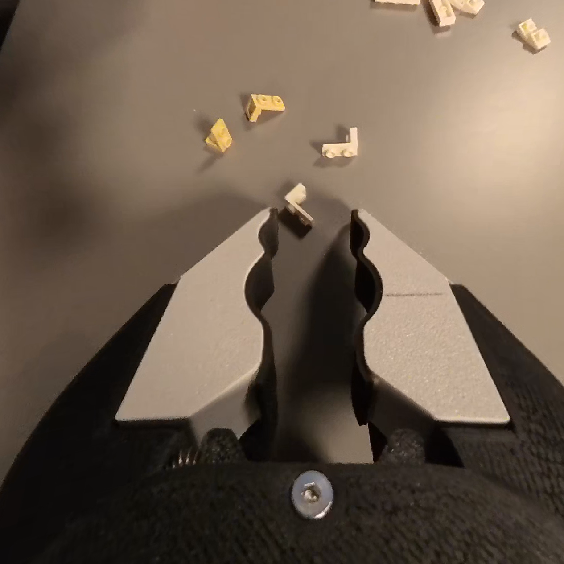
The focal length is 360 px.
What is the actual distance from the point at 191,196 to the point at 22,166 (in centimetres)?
8.8

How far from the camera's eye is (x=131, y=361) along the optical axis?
0.080 m

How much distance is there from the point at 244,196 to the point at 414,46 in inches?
4.70

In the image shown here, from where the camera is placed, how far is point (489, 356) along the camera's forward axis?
2.86 inches

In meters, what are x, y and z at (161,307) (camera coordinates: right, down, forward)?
(-0.029, 0.005, 0.092)

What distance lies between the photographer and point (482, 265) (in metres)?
0.142

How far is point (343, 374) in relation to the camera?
0.465 feet

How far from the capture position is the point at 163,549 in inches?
1.99

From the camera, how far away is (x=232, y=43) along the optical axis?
0.605ft

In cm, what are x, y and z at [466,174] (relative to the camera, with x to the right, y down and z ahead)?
(8.4, -4.9, 15.1)

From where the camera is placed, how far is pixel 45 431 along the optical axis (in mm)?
69

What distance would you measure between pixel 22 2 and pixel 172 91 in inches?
4.81

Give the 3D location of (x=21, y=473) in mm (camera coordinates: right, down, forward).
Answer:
(-40, 29, 64)

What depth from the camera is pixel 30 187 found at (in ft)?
0.593

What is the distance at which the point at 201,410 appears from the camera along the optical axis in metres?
0.069
